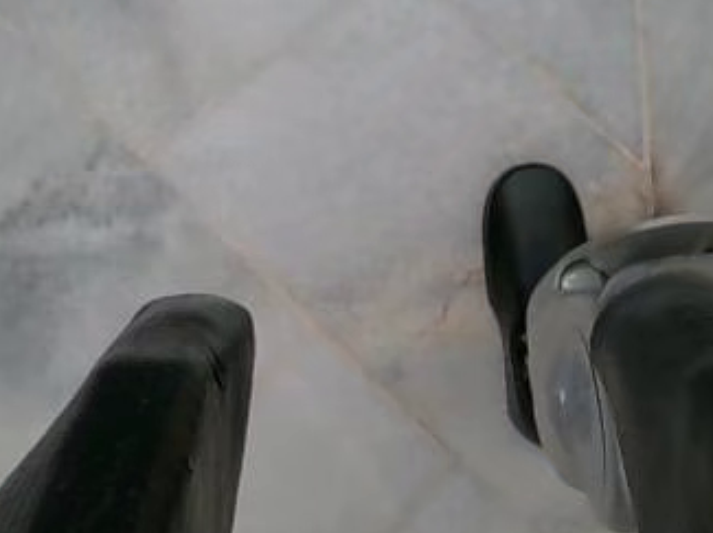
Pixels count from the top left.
(1) What's the distance to the point at (341, 439) from the camera position?
Solution: 0.63 metres.
(2) What's the distance to the point at (44, 156) from the camera position?
Solution: 0.63 metres.
(3) What's the distance to the point at (380, 402) from the camera position?
Solution: 0.63 metres.
(4) What's the distance to the point at (27, 148) from the camera position?
Solution: 0.63 metres.
(5) What's the distance to the point at (23, 235) from the camera position?
Solution: 0.64 metres.
(6) What's the distance to the point at (472, 218) from the camera position?
Solution: 0.61 metres.
(7) Is the gap between the camera and the point at (27, 139) smaller than 0.4 metres?
Solution: No.
